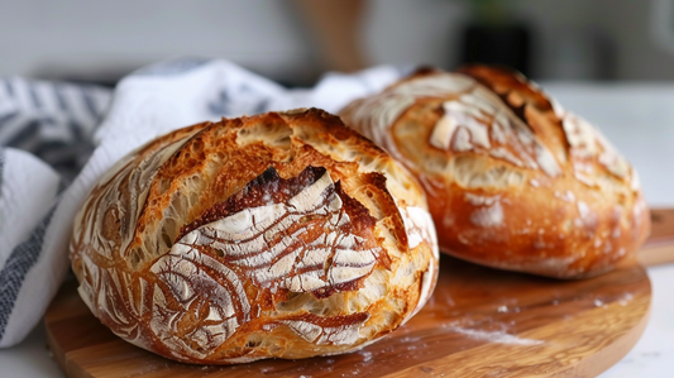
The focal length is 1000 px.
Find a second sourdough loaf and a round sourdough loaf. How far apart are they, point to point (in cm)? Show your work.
Second sourdough loaf: pixel (508, 172), depth: about 67.3 cm
Round sourdough loaf: pixel (256, 240), depth: about 54.9 cm
Offset in the image plane: about 16.4 cm
Depth offset = 67.3 - 54.9 = 12.4 cm
Distance = sqrt(offset in the image plane^2 + depth offset^2) = sqrt(16.4^2 + 12.4^2) = 20.6 cm
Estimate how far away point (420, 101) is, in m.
0.714
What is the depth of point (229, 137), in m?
0.593
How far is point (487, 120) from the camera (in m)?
0.693
